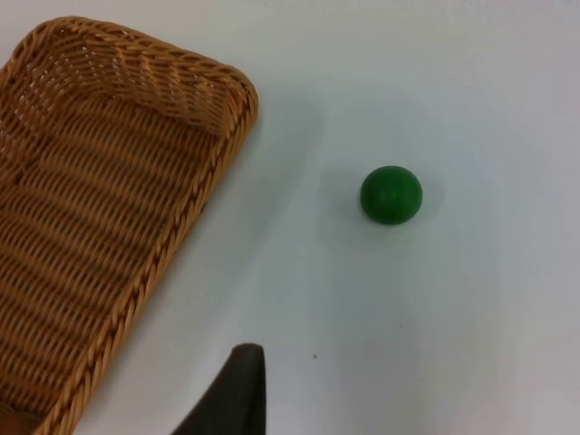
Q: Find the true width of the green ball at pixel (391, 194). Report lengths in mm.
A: 44mm, roughly.
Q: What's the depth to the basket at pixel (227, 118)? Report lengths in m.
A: Its depth is about 0.395m.
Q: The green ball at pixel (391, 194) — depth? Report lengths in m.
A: Approximately 0.382m.
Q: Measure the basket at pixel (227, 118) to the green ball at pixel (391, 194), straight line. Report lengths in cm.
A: The distance is about 12.9cm.
